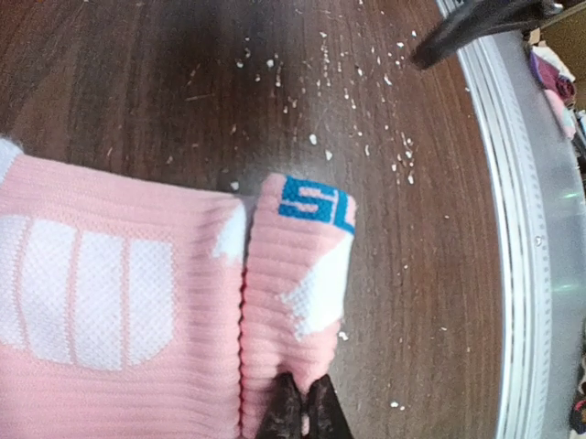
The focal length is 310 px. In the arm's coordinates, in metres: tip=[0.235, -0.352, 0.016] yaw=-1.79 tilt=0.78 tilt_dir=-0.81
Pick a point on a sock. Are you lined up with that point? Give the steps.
Sock: at (302, 235)
Spot straight below the gripper: (286, 378)
Gap right in the picture ≈ -0.009 m (measured parallel to the ground, though from here the point appears right of the landing spot)
Gap up in the picture ≈ 0.048 m
Picture right, in the arm's axes = (cos(yaw), sin(yaw)) = (cos(-1.79), sin(-1.79)) = (-0.217, -0.976)
Picture up, in the arm's axes = (-sin(yaw), cos(yaw)) = (0.976, -0.217)
Move = gap right × picture right + gap up × picture up = -0.009 × (-0.217, -0.976) + 0.048 × (0.976, -0.217) = (0.049, -0.002) m
Target = tip + move = (0.235, -0.352) + (0.049, -0.002) = (0.284, -0.354) m
Distance to move = √(0.049² + (-0.002)²) = 0.049 m
Lined up (within 0.02 m)? 0.049 ≥ 0.02, so no
